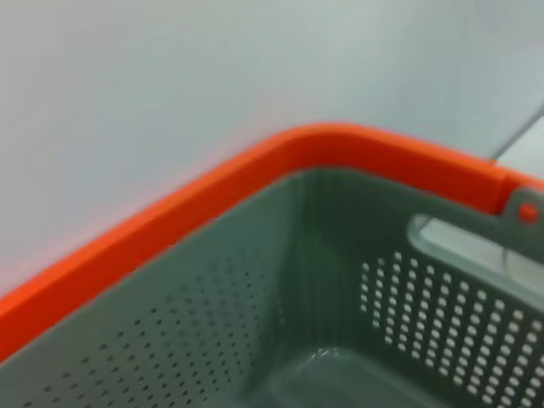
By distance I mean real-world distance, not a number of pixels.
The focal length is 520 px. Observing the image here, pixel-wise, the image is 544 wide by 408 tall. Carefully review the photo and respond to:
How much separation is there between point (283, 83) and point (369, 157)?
0.061m

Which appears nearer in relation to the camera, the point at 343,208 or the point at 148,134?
the point at 148,134

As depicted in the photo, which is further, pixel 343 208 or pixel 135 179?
pixel 343 208

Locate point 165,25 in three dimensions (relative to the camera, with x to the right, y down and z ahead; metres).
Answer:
(-0.042, -0.075, 0.216)

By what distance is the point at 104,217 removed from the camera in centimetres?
23.8

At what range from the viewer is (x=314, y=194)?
307 mm

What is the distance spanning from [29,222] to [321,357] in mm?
257

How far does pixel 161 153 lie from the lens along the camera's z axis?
9.59 inches

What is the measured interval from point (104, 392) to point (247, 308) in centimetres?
9.8

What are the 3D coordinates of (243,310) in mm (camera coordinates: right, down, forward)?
(-14, 65, 327)

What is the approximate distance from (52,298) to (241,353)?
0.157m

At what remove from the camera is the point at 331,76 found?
30.5 centimetres

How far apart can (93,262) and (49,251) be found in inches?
0.73

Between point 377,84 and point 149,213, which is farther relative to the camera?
point 377,84

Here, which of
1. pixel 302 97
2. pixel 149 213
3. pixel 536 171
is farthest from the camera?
pixel 536 171

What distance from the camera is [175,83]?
0.232m

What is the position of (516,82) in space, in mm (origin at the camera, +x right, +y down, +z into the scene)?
(239, -119, 499)

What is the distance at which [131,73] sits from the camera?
8.48 inches

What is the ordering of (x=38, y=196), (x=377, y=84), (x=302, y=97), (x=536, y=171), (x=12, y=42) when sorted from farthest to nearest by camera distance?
(x=536, y=171), (x=377, y=84), (x=302, y=97), (x=38, y=196), (x=12, y=42)

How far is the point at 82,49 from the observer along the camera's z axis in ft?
0.647

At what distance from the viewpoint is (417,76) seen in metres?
0.373

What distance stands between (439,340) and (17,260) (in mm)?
247

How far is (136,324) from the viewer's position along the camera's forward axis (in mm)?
267
